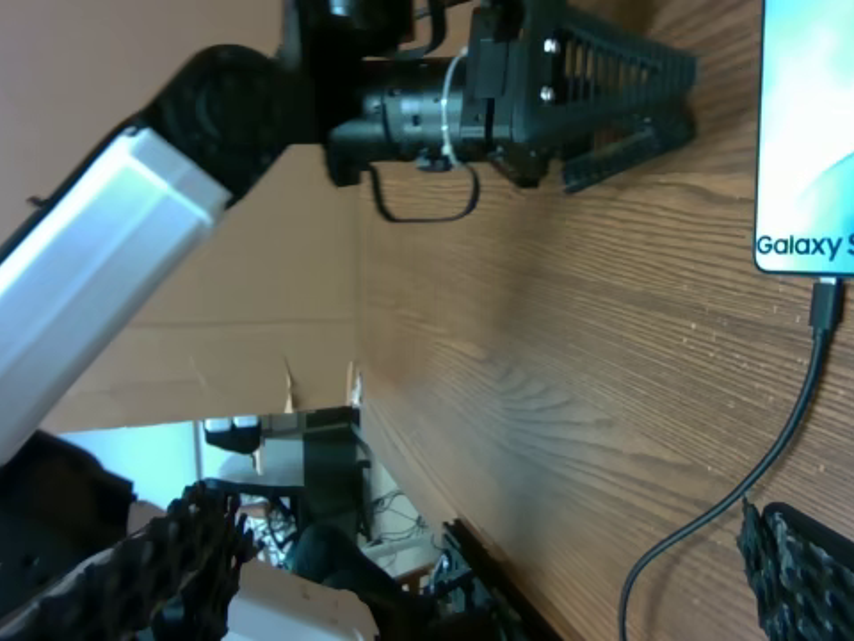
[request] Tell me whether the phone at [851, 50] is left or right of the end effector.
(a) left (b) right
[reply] b
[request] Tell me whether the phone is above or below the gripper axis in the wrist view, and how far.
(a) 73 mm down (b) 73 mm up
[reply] b
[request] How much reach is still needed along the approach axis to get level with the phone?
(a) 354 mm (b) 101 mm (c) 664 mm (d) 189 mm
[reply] d
